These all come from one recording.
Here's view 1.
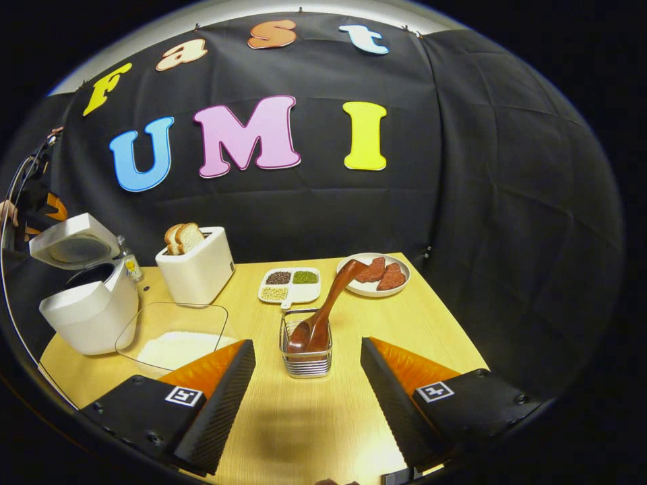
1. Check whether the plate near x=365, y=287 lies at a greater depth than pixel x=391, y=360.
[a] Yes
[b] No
a
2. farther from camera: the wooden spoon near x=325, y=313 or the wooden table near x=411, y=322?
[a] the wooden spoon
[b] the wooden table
b
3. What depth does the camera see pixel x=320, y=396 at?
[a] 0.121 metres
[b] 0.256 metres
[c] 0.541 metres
b
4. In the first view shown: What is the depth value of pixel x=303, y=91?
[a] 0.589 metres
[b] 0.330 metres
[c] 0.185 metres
a
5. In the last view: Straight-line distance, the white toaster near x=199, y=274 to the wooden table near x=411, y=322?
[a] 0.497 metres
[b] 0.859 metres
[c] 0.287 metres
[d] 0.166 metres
a
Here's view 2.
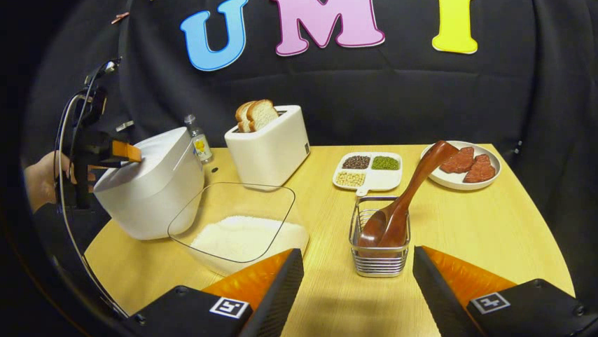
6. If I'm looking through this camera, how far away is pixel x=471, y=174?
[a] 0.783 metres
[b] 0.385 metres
b
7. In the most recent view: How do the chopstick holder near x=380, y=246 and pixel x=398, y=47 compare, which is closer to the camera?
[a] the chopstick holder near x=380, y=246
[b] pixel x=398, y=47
a
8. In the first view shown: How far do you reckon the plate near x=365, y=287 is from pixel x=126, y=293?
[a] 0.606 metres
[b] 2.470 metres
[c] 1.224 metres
a
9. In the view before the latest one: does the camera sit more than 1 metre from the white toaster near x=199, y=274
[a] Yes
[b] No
b
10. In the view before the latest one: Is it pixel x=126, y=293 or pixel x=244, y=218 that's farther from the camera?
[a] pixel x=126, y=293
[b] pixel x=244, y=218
b
